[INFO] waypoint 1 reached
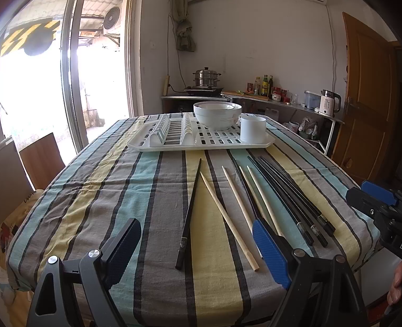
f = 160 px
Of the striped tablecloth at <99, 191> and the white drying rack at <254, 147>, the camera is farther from the white drying rack.
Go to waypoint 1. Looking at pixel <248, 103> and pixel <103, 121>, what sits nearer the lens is pixel <248, 103>.
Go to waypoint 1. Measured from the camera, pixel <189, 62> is 6 feet away.
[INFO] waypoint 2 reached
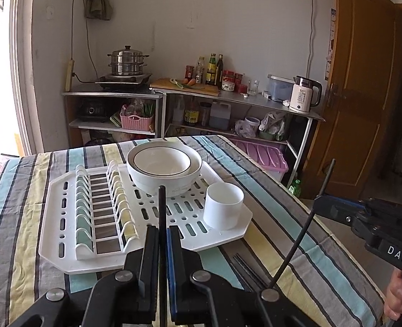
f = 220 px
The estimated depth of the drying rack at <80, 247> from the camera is 1 foot.
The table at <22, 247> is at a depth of 1 foot.
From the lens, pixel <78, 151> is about 2 feet away.
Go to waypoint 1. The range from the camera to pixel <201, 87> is 5 feet.
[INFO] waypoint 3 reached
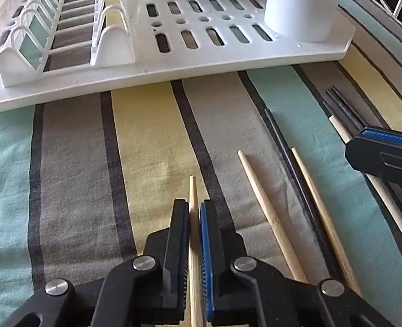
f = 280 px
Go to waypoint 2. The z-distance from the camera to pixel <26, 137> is 4 feet.
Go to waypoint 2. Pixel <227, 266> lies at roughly 1 foot from the camera.
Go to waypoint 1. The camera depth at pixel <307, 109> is 4 feet.
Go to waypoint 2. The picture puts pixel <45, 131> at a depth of 4 feet.
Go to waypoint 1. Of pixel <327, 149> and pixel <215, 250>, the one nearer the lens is pixel <215, 250>.
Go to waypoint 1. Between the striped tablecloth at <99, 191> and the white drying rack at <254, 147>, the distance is 1 foot.
